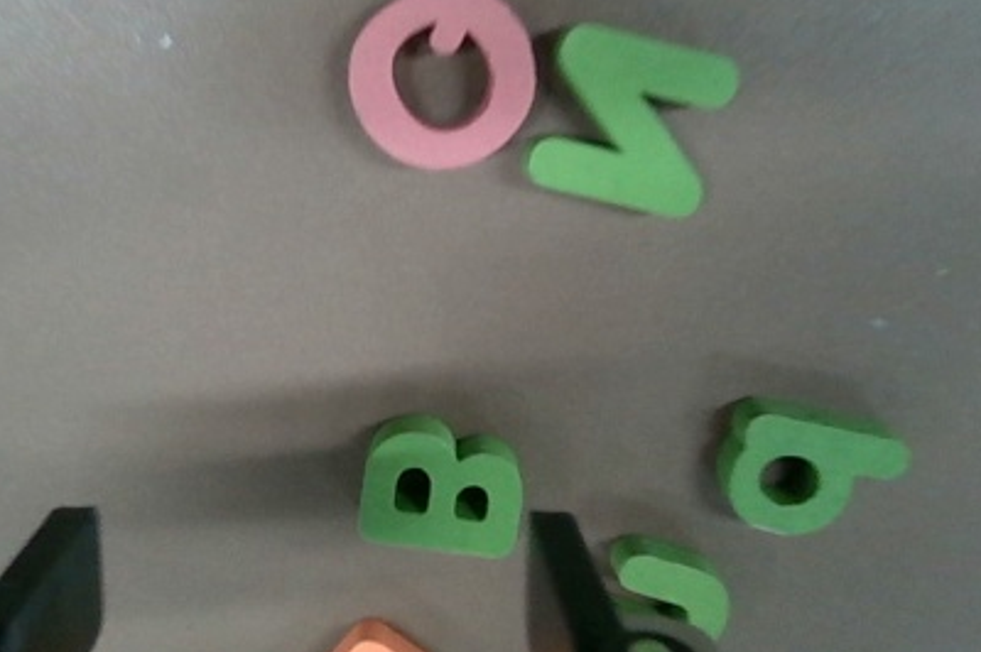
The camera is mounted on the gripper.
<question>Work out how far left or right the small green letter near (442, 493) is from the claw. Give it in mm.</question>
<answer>The side offset from the fingertips to the small green letter near (442, 493) works out to 24 millimetres right.</answer>
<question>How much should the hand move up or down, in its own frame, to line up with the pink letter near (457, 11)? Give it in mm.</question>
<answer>The up/down offset of the pink letter near (457, 11) from the tool axis, in the gripper's own frame, is 99 millimetres up.</answer>
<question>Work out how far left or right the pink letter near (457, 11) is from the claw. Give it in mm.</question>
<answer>The side offset from the fingertips to the pink letter near (457, 11) works out to 25 millimetres right.</answer>
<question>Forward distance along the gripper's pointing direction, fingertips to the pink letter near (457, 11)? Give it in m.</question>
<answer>Depth-wise, along the approach, the pink letter near (457, 11) lies in front of the fingers by 0.009 metres.</answer>
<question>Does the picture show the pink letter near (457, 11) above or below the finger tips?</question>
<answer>The pink letter near (457, 11) appears above the finger tips in the picture.</answer>
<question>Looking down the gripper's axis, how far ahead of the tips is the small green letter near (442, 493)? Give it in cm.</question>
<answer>To be level with the small green letter near (442, 493), the gripper must still advance 2.1 centimetres.</answer>
